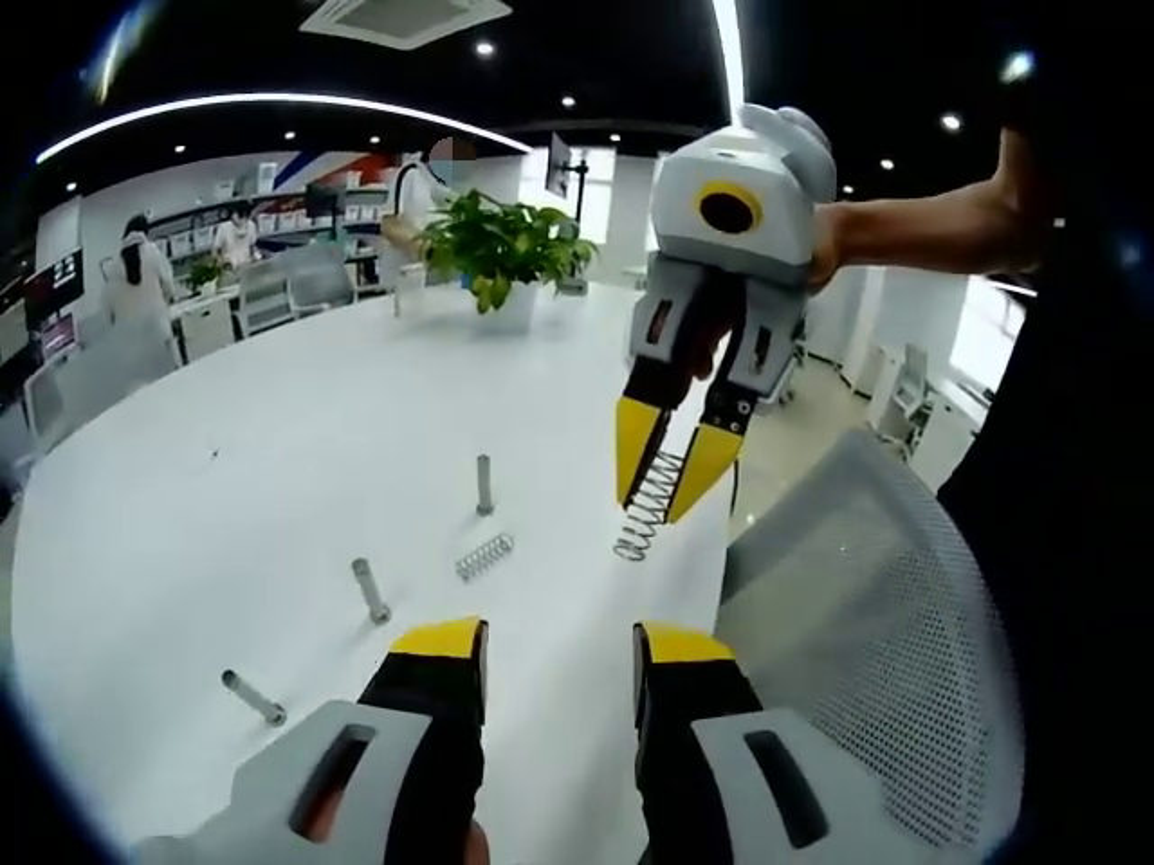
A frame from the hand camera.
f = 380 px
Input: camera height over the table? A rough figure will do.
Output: 0.24 metres
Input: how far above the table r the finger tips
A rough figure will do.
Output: 0.13 metres
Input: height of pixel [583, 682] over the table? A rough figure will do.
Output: 0.00 metres
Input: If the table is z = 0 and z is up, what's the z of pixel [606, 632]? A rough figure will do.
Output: 0.00 metres
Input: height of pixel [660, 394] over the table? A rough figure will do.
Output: 0.17 metres
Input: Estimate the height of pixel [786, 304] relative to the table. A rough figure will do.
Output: 0.23 metres
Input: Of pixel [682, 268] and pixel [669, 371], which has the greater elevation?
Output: pixel [682, 268]
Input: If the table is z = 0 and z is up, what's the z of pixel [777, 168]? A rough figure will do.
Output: 0.28 metres
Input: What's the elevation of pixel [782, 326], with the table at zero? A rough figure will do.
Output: 0.22 metres
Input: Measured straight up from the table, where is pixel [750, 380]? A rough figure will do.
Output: 0.19 metres
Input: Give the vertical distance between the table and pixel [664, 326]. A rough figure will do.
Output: 0.20 metres
